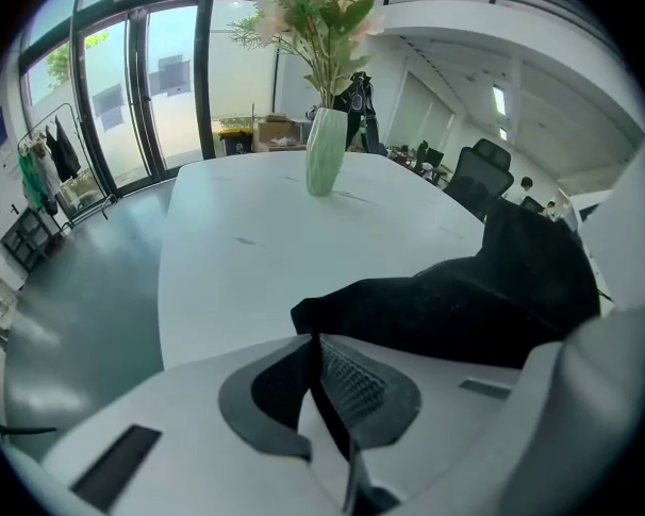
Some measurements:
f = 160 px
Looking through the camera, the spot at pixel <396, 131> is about 289 centimeters away.
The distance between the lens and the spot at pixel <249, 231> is 18 centimeters.
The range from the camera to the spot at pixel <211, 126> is 151 centimeters.
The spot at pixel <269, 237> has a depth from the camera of 18 centimeters.
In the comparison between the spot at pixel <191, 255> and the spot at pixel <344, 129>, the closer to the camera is the spot at pixel <191, 255>.
